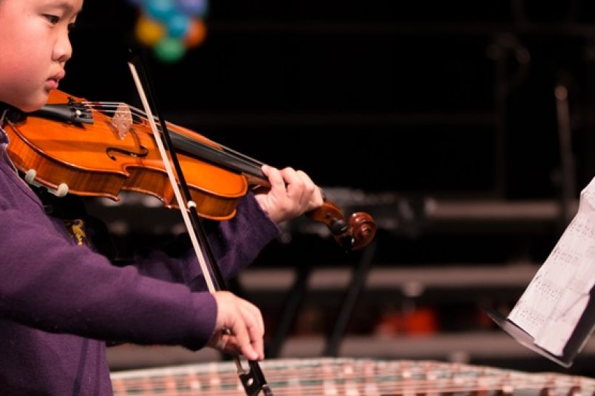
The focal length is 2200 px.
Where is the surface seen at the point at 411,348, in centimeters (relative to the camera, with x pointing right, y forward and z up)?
(40, 764, -52)

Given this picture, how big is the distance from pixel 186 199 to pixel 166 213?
3169mm

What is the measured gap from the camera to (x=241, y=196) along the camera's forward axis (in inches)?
132

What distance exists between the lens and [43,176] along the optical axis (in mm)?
2892

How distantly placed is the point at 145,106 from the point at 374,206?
3.28 meters

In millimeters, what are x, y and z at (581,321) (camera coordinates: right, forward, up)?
(349, 2712, -152)

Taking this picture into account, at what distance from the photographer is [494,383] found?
14.0ft

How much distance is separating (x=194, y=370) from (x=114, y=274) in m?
2.38

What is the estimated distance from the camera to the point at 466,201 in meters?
9.34

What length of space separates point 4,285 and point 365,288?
5769 millimetres

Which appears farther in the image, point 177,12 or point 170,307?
point 177,12

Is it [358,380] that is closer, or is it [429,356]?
[358,380]

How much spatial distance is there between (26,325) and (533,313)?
0.80 metres

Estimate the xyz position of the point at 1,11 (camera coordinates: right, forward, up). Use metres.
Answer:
(-0.35, 2.57, 0.22)

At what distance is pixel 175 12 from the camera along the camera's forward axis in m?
7.88

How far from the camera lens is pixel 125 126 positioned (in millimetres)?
3298

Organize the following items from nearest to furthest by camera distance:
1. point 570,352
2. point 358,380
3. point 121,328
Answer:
point 121,328 < point 570,352 < point 358,380

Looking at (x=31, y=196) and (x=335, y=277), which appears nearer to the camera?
(x=31, y=196)

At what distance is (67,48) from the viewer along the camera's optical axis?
2.65 metres

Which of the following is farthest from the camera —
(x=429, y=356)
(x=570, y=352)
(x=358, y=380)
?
(x=429, y=356)

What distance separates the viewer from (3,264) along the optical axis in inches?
87.6

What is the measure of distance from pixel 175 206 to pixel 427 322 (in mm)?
5526

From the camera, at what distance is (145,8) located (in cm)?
789
